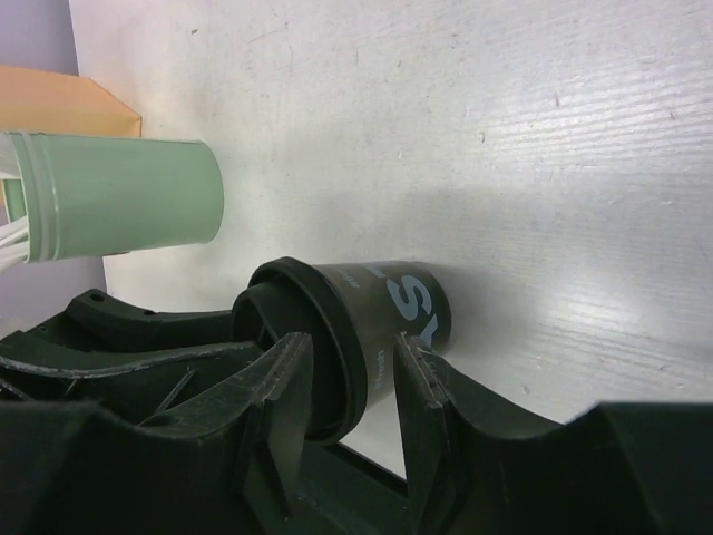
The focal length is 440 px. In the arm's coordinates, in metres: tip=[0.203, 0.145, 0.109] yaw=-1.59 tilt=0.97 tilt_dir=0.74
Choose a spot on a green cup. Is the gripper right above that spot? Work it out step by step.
Green cup: at (95, 195)
Going straight down, the gripper lands at: (500, 268)
Error right in the picture ~ -0.290 m
Error up in the picture ~ 0.028 m
Picture right, in the arm's axes = (cos(yaw), sin(yaw)) = (cos(-1.59), sin(-1.59)) = (-0.019, -1.000)
Picture up, in the arm's axes = (-sin(yaw), cos(yaw)) = (1.000, -0.019)
Move = error right * picture right + error up * picture up = -0.290 * (-0.019, -1.000) + 0.028 * (1.000, -0.019) = (0.034, 0.289) m
Goal = tip + move = (0.203, 0.145) + (0.034, 0.289) = (0.237, 0.434) m
Length of the move = sqrt(0.034**2 + 0.289**2) = 0.291 m
Lined up (within 0.02 m)? 0.291 >= 0.02, so no
